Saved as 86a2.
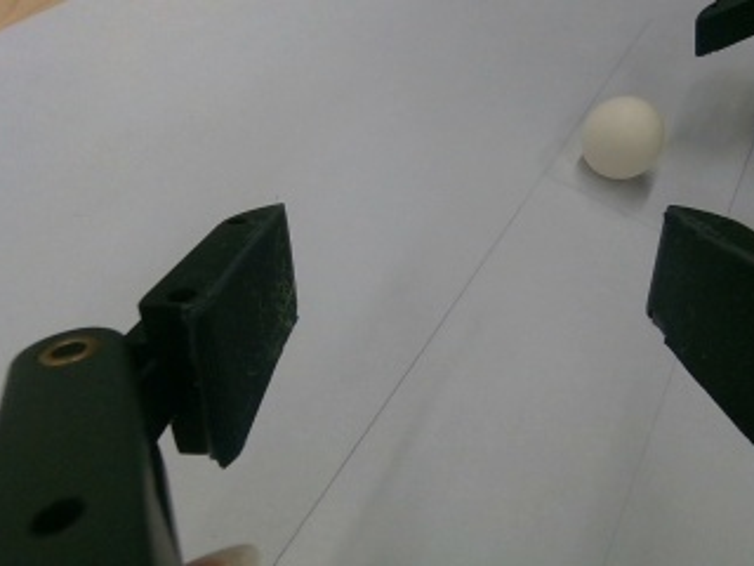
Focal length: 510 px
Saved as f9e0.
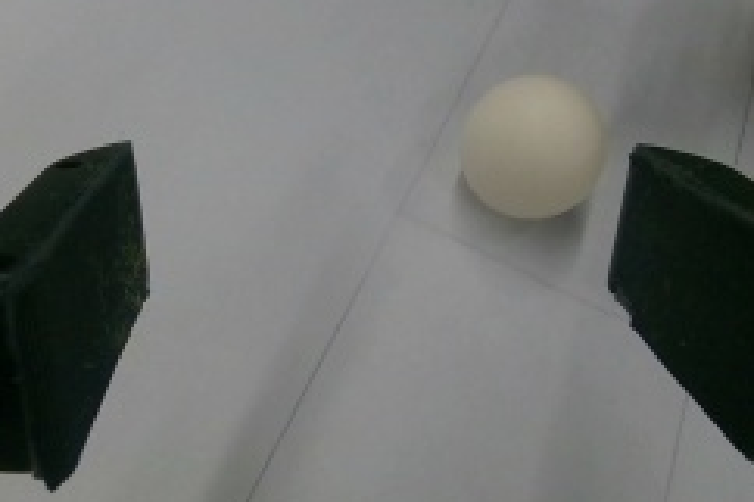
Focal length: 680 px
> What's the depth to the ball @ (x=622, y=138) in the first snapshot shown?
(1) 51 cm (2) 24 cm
(2) 24 cm
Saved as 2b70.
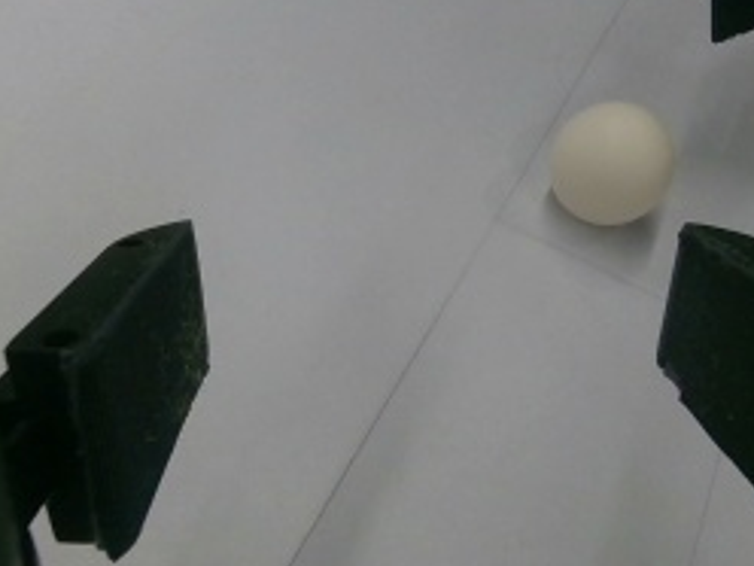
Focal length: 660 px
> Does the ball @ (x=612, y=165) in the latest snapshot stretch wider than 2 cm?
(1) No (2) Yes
(2) Yes
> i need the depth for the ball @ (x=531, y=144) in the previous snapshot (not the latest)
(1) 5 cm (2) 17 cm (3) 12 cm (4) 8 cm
(2) 17 cm
